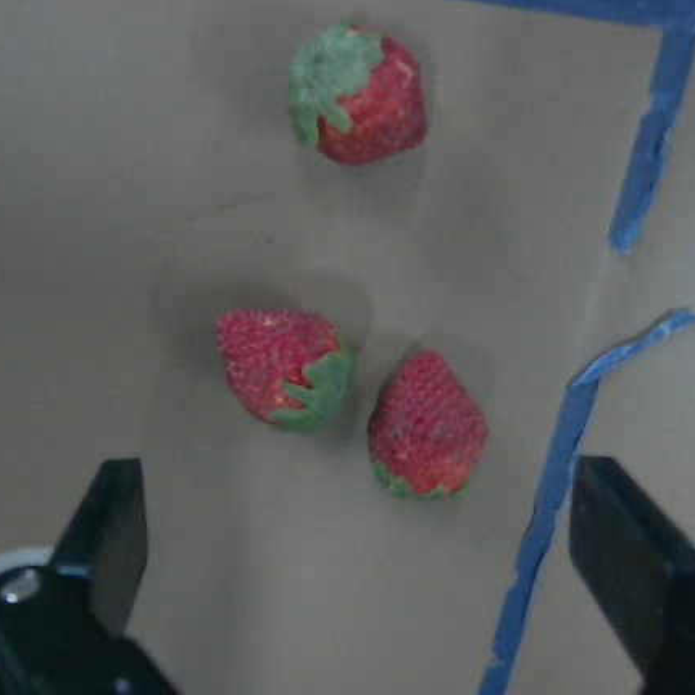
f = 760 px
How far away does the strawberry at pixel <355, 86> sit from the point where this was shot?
Somewhere near 16.1 centimeters.
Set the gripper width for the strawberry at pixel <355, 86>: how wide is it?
2.8 centimeters wide.
